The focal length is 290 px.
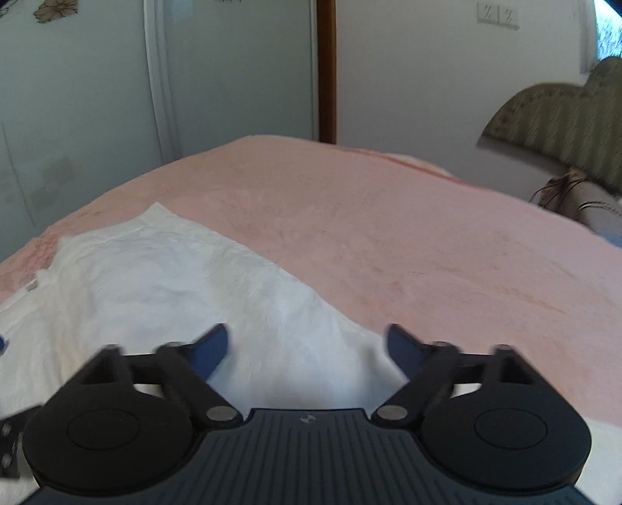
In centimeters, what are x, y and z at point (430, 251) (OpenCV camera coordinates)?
(13.5, -1.0, 30.8)

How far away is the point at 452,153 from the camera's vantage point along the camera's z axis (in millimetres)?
1093

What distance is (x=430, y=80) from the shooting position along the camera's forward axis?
0.978 meters

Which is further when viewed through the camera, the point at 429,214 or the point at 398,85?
the point at 398,85

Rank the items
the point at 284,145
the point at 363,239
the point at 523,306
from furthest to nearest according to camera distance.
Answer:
the point at 284,145 → the point at 363,239 → the point at 523,306

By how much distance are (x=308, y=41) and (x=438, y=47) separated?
579mm

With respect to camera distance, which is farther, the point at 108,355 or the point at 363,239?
the point at 363,239

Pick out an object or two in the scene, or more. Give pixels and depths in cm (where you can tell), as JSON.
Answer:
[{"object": "pants", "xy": [175, 280]}, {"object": "pink bedspread", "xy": [408, 241], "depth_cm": 32.5}]

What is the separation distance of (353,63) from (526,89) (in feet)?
2.633

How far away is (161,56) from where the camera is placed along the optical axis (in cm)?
61.7

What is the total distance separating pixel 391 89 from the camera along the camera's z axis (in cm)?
111.9

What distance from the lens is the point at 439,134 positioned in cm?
109.0

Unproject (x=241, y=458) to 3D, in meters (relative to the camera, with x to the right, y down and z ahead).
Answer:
(-0.013, 0.036, 0.043)

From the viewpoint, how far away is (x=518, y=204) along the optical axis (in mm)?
397

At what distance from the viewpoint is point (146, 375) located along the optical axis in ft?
0.251

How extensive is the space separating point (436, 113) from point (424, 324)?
1150mm

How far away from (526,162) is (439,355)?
121.1 cm

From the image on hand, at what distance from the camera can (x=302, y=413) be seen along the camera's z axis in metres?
0.057
